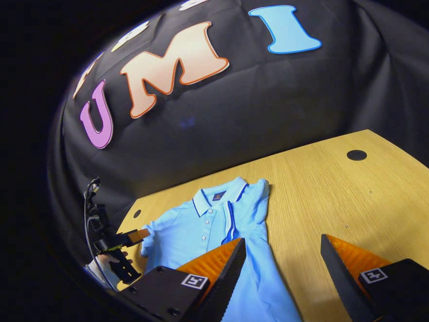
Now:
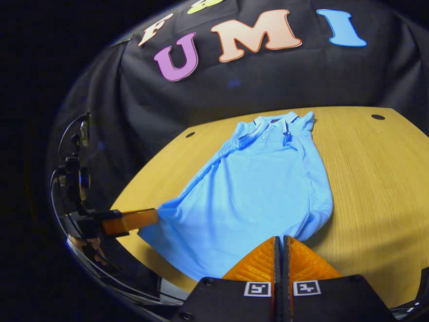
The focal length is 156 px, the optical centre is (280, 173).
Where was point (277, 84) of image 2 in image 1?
[209, 134]
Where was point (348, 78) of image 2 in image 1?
[305, 101]
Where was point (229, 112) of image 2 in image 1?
[166, 180]
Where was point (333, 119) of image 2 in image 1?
[297, 179]
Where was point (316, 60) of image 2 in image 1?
[254, 84]
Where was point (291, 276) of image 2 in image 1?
on the gripper
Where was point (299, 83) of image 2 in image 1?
[237, 126]
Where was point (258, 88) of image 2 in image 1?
[187, 145]
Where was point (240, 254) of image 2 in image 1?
out of view
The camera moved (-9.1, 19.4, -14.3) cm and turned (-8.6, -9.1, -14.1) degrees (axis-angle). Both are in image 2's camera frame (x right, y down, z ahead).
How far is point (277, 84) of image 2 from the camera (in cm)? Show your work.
Match in image 1: (209, 134)
Lens distortion: too large to triangulate
Depth ≈ 56.1 cm
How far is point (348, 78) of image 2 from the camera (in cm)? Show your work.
Match in image 1: (305, 101)
Lens distortion: too large to triangulate
Depth ≈ 49.8 cm
